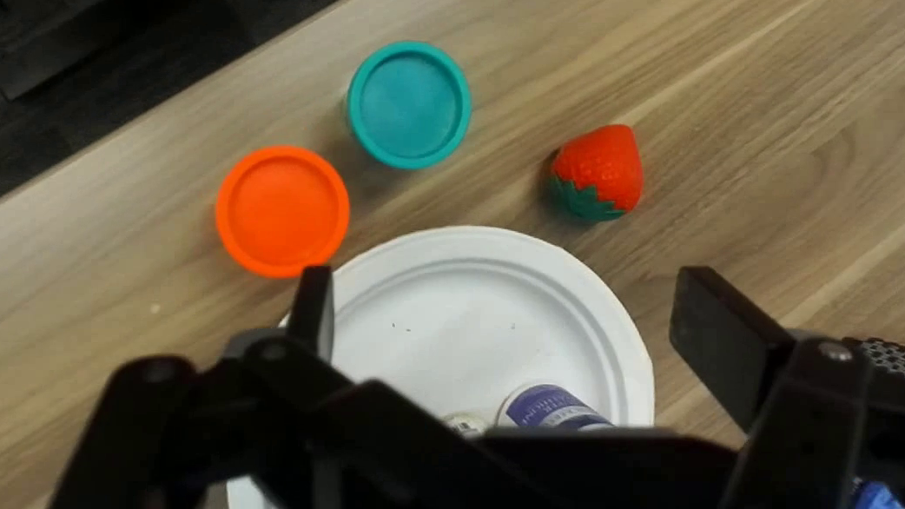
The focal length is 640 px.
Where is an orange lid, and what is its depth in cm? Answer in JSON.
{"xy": [284, 195], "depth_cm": 24.9}
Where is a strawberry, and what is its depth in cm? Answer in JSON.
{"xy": [597, 164], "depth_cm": 29.5}
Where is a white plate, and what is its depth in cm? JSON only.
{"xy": [477, 314], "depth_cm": 32.7}
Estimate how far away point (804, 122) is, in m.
0.369
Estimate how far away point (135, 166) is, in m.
0.282
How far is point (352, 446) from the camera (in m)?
0.086
